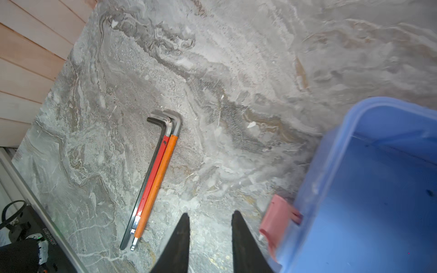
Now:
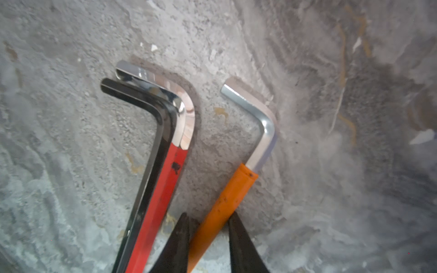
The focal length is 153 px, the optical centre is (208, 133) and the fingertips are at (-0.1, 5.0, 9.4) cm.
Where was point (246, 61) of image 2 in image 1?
[188, 107]
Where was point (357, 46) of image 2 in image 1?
[222, 97]
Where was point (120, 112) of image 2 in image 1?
[150, 128]
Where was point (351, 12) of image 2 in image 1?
[219, 88]
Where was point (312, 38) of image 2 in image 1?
[208, 97]
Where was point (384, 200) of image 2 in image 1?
[242, 151]
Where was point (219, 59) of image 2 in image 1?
[180, 107]
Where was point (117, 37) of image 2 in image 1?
[151, 105]
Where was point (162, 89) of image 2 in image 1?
[163, 118]
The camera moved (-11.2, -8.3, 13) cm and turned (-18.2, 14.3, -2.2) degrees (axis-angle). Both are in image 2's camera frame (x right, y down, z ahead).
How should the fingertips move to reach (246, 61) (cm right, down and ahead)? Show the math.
Same point in image 1: (188, 107)
Lens distortion: small
With the camera's turn undone = (188, 107) rotated by (18.2, -14.3, 2.2) degrees = (144, 46)
Parallax in x = 144 - 246 = -102 px
Pixels from centre = 144 - 208 = -64 px
Depth = (focal length · move right - pixels from centre · move ahead) / parallax = (153 · (-11.2) - (-64) · 13) / (-102) = (-1713.6 - (-832)) / (-102) = -881.6 / (-102) = 8.6 cm
Right of the camera ≈ 2.2 cm
Down from the camera ≈ -3.8 cm
Offset = (right, down, depth) - fingertips = (2.2, -3.8, 8.6) - (-0.1, 5.0, 9.4) = (2.3, -8.8, -0.8) cm
Between the fingers? no
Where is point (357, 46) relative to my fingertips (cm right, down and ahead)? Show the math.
Same point in image 1: (222, 97)
Lens distortion: small
With the camera's turn undone = (222, 97) rotated by (18.2, -14.3, 2.2) degrees = (185, 39)
Parallax in x = 185 - 357 = -172 px
Pixels from centre = 185 - 208 = -23 px
Depth = (focal length · move right - pixels from centre · move ahead) / parallax = (153 · (-11.2) - (-23) · 13) / (-172) = (-1713.6 - (-299)) / (-172) = -1414.6 / (-172) = 8.2 cm
Right of the camera ≈ 8.1 cm
Down from the camera ≈ -4.4 cm
Offset = (right, down, depth) - fingertips = (8.1, -4.4, 8.2) - (-0.1, 5.0, 9.4) = (8.2, -9.4, -1.2) cm
Between the fingers? no
